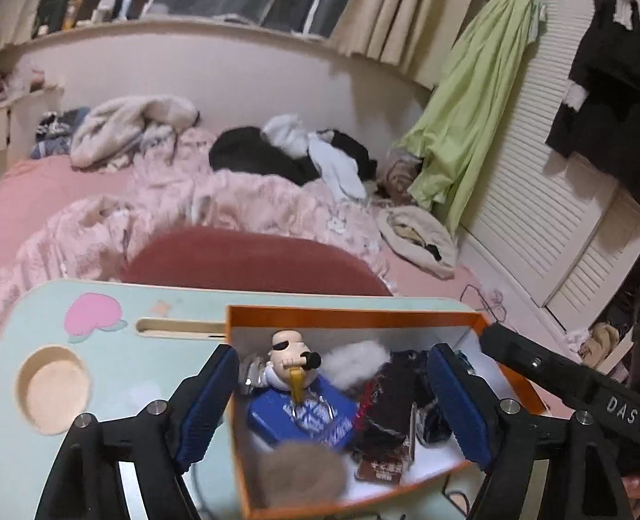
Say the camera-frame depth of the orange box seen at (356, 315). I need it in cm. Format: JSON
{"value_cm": 20.5}
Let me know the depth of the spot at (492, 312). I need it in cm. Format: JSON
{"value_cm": 78.6}
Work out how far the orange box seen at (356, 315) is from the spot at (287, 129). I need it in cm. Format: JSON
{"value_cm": 91.6}
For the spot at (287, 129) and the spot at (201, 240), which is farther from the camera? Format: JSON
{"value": "spot at (287, 129)"}
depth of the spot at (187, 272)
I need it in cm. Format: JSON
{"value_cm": 27.6}
